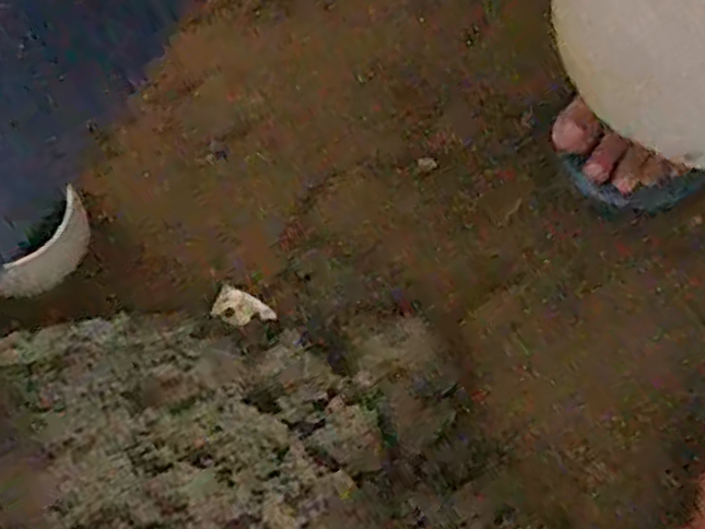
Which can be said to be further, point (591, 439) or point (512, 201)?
point (512, 201)

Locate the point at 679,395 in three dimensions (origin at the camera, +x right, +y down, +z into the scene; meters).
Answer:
(0.221, 0.088, 0.510)

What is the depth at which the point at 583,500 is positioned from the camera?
1.611 feet

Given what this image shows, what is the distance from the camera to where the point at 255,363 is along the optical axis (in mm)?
520

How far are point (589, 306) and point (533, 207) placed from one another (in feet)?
0.284

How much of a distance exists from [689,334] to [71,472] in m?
0.412

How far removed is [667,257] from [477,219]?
0.457ft

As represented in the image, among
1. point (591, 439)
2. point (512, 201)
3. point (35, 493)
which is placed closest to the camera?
point (35, 493)

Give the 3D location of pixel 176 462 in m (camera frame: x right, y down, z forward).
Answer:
(-0.108, 0.122, 0.474)

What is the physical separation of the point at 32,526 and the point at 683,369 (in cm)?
42.4

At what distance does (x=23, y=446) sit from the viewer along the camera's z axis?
472 mm

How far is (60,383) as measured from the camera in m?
0.488

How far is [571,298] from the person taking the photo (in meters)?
0.548

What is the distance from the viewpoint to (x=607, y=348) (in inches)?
20.82

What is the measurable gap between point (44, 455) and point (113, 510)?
0.057 m

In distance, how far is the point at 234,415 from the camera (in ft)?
1.617

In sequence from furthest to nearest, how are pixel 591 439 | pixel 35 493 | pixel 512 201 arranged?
pixel 512 201
pixel 591 439
pixel 35 493

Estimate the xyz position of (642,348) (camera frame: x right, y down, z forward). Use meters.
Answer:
(0.201, 0.058, 0.524)

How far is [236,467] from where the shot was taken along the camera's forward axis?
1.544ft

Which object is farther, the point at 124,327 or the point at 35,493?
the point at 124,327

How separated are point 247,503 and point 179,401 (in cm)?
8.3

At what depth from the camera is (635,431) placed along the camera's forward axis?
1.666ft

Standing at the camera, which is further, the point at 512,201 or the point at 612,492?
the point at 512,201
